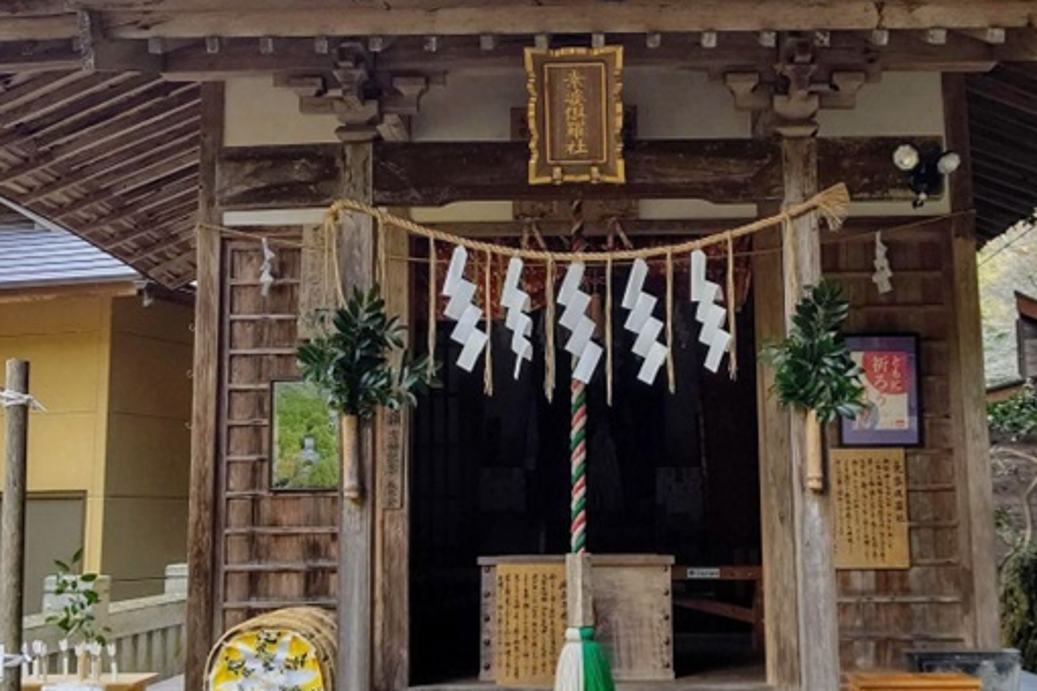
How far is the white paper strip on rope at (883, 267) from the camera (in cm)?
605.5
